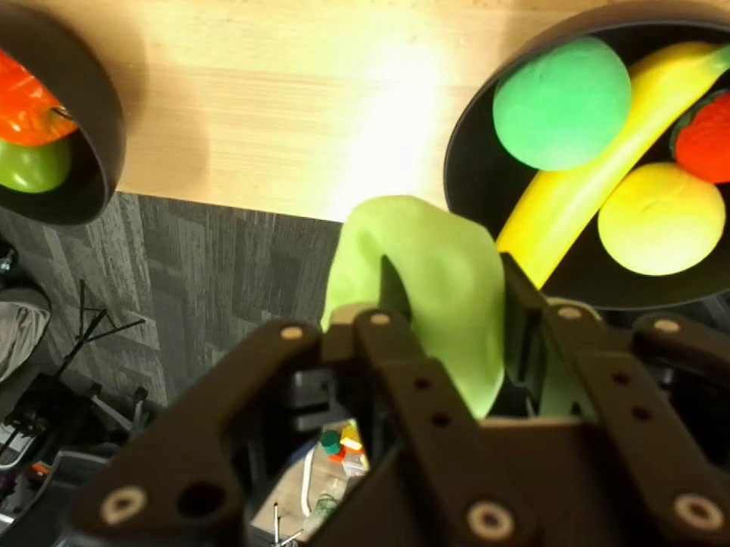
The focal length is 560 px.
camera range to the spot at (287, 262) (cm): 161.3
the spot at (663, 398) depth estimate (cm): 9.1
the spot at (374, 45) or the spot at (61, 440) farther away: spot at (61, 440)
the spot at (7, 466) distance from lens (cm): 232.5
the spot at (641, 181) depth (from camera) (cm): 29.5
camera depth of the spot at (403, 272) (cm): 15.3
